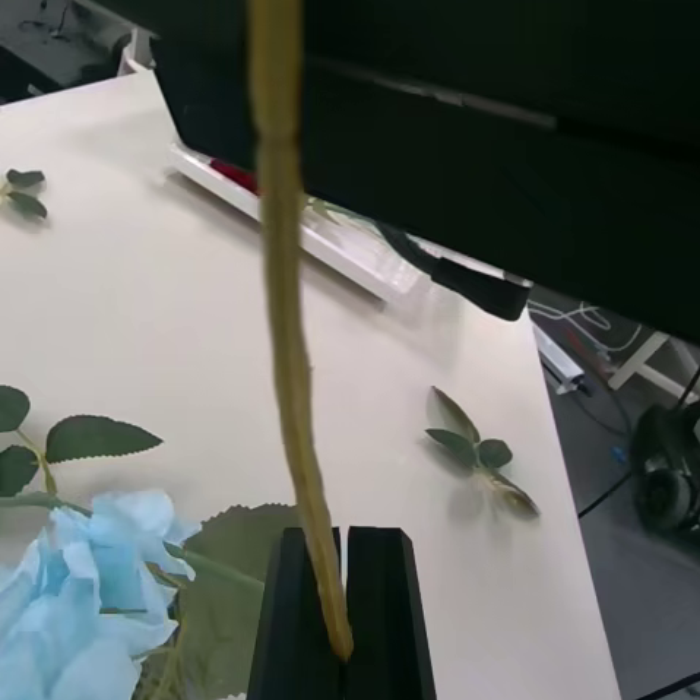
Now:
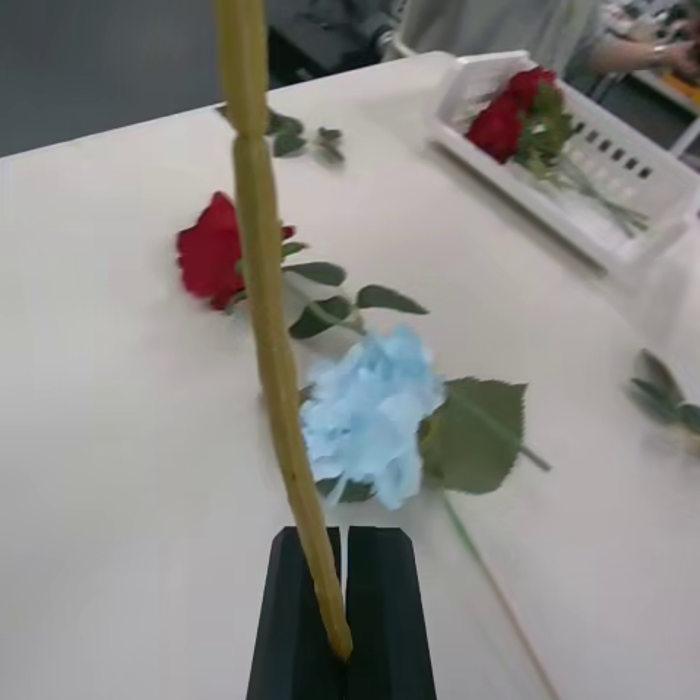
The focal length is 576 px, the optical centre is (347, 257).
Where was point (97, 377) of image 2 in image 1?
out of view
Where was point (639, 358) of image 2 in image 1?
[430, 400]
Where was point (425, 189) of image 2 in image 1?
[167, 236]
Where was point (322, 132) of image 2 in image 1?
[12, 177]
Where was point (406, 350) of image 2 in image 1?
[115, 541]
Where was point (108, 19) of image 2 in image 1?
out of view
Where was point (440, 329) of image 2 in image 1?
[195, 433]
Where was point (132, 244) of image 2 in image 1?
out of view
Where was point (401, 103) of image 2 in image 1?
[131, 128]
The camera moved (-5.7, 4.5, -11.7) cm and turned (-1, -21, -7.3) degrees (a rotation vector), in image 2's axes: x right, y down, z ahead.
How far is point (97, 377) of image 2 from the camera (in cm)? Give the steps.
Same point in image 1: out of view, so can't triangulate
Estimated depth ≈ 37.0 cm
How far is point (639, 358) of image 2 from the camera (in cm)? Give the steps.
Same point in image 1: (430, 400)
Lens distortion: small
Corrected for the turn = (430, 400) rotated by (1, 21, 7.3) degrees = (645, 432)
Shift in y = 432 − 358 = 74 px
Pixels from centre = 432 − 257 = 175 px
Depth = (focal length × move down − pixels from centre × move ahead) ÷ shift = (576 × 4.5 − 175 × (-11.7)) ÷ 74 = (2592 − (-2047.5)) ÷ 74 = 4639.5 ÷ 74 = 62.7 cm
